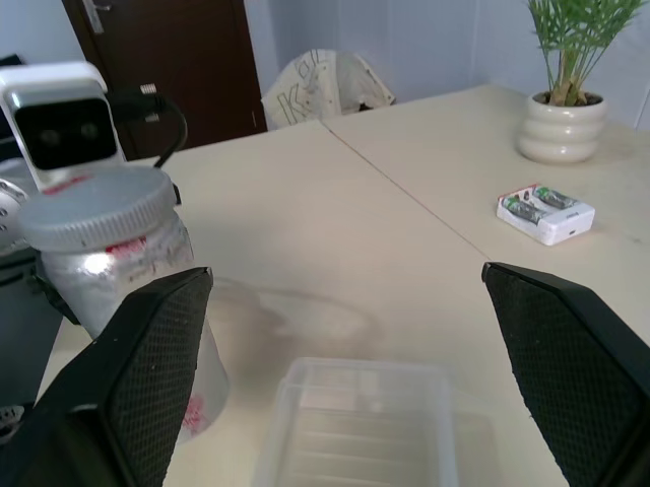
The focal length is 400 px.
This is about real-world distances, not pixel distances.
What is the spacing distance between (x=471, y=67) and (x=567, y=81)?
16.57 inches

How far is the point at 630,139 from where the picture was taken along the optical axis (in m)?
0.570

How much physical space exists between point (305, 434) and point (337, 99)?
4.069ft

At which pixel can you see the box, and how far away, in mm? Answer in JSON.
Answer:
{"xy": [355, 426], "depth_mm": 259}

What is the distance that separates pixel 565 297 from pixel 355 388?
0.232 metres

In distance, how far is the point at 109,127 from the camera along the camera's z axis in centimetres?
21.0

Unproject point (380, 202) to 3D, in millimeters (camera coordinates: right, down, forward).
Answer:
(73, -46, 498)

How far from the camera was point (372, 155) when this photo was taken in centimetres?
61.7

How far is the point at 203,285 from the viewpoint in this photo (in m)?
0.100

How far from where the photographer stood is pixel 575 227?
39.5cm

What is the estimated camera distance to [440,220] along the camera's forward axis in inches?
17.74

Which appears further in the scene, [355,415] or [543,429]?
[355,415]

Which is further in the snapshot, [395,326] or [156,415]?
[395,326]

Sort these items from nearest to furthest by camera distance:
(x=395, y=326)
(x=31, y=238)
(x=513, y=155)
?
(x=31, y=238)
(x=395, y=326)
(x=513, y=155)

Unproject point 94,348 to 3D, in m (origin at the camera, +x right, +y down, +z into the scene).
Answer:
(-0.036, 0.018, 0.064)

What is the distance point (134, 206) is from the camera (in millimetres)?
139

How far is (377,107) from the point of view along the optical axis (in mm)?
1250

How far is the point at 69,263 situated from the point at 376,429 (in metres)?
0.205
